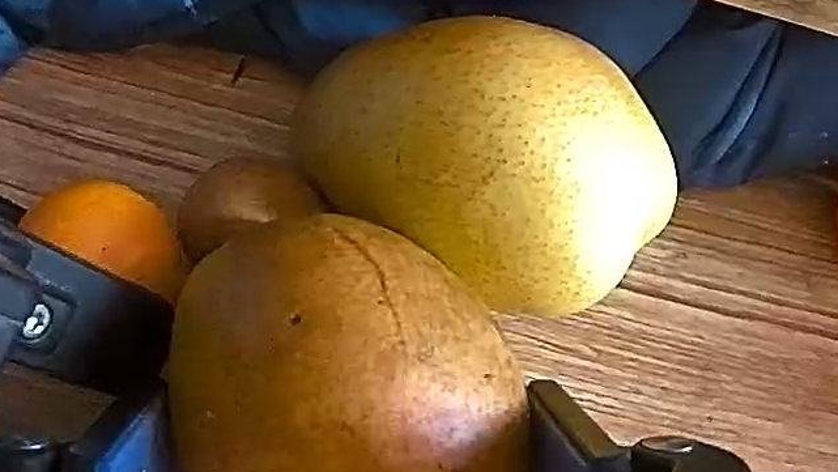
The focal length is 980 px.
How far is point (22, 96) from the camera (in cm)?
22.5
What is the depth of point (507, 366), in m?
0.131
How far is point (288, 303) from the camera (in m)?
0.127
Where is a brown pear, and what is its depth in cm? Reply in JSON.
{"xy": [348, 417], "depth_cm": 11.8}
